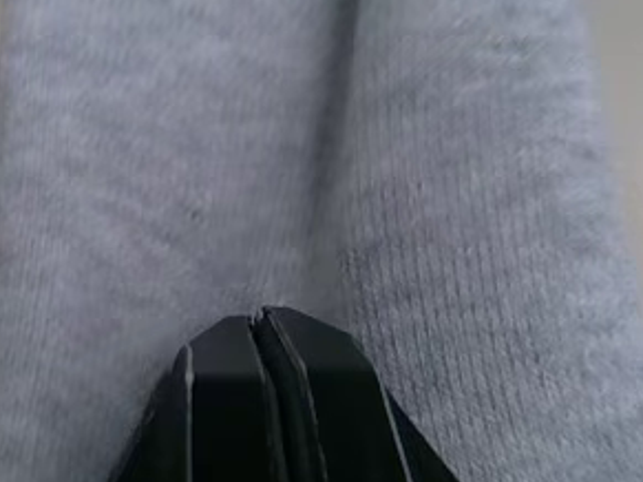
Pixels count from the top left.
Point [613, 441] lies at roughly 9 cm from the camera.
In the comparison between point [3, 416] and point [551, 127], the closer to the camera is point [3, 416].
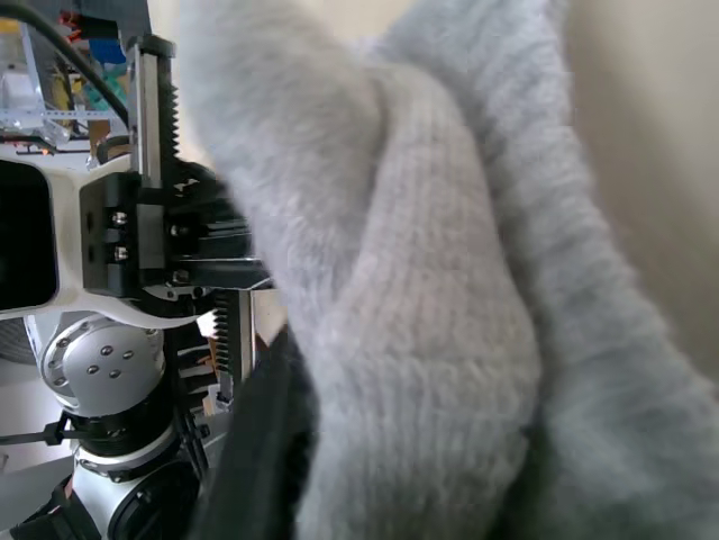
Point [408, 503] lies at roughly 5 cm from the camera.
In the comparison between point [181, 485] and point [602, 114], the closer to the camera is point [602, 114].
